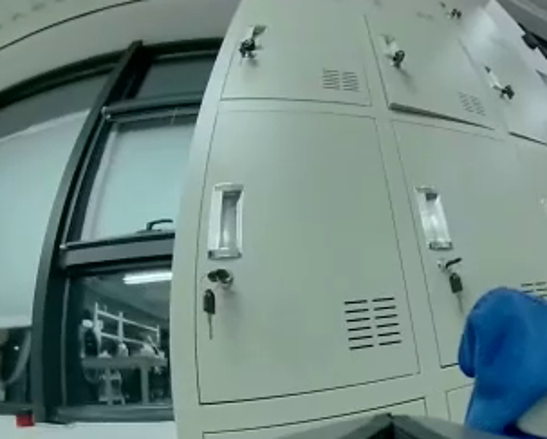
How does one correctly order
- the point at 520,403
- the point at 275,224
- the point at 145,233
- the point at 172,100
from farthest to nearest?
the point at 172,100, the point at 145,233, the point at 275,224, the point at 520,403

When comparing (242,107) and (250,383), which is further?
(242,107)

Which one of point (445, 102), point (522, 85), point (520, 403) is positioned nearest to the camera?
point (520, 403)

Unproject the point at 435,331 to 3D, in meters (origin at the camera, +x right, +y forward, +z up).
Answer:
(0.198, 0.282, -0.140)

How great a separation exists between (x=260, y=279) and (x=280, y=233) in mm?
64

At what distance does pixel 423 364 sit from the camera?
0.264 meters

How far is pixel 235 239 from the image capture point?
1.202 ft

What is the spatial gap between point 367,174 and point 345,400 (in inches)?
12.47

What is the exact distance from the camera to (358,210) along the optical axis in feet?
1.227

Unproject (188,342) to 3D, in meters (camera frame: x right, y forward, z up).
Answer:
(-0.104, 0.311, -0.134)

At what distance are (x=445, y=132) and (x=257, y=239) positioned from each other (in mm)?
394

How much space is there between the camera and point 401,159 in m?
0.416

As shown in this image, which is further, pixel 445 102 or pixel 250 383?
pixel 445 102

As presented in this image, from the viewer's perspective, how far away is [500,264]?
31.6 cm

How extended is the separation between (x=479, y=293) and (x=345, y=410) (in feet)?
0.820

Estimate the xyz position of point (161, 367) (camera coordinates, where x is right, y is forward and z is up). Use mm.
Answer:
(-487, 1053, -555)

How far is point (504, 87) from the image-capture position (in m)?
0.544

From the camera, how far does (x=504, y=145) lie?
439 mm

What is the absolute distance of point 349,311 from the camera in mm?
308

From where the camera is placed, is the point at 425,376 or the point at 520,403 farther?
the point at 425,376

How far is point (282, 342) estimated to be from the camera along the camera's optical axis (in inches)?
11.79

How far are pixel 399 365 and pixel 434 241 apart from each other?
187mm

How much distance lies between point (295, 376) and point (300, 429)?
0.060 metres
